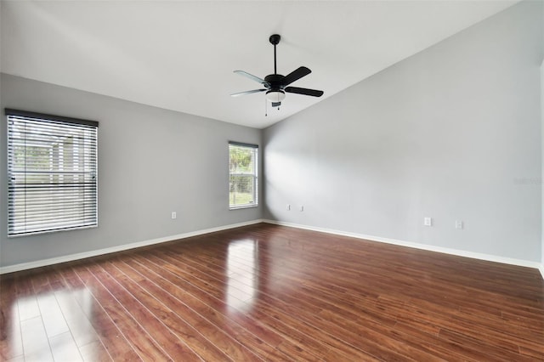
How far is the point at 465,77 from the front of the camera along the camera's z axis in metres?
3.68

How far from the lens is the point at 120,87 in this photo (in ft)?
12.0

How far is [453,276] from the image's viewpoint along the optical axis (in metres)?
2.94

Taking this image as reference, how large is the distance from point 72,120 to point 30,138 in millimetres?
534

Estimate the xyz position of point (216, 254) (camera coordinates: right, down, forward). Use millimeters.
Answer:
(-870, 1149, 3762)

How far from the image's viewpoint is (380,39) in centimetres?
354

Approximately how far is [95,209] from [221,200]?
2.35 metres

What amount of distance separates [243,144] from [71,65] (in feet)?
11.4

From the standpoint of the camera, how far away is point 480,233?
11.7 feet

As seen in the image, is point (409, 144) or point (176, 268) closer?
point (176, 268)

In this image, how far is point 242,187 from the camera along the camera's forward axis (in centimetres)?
602

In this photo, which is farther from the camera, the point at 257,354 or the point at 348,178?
the point at 348,178

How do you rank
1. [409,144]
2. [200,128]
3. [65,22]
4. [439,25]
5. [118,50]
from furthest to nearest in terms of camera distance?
[200,128], [409,144], [439,25], [118,50], [65,22]

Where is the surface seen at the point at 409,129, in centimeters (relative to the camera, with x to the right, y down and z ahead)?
(239, -90, 420)

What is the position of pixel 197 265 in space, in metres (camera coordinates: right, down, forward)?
(-1.02, 1.16, 3.29)

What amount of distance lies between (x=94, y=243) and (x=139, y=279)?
144cm

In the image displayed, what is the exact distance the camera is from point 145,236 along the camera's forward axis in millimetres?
4270

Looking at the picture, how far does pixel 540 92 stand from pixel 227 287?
4662 millimetres

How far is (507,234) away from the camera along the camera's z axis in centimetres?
337

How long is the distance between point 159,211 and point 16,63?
2.69 m

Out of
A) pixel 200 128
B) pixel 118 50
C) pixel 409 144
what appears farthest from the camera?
pixel 200 128

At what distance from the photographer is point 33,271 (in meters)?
3.08
